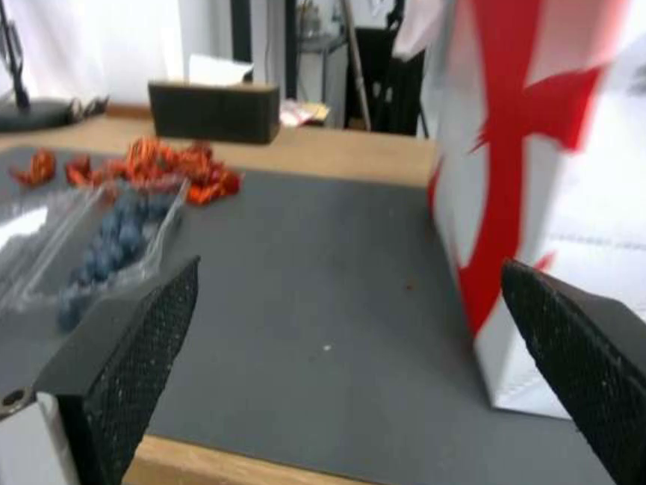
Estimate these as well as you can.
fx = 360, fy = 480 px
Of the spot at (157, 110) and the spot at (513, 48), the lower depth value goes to the spot at (513, 48).
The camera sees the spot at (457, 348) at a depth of 28.3 cm.
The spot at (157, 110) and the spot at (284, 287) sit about 49.3 cm from each other.
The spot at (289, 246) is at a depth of 40.0 cm.
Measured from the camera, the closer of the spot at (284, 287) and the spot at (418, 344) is the spot at (418, 344).
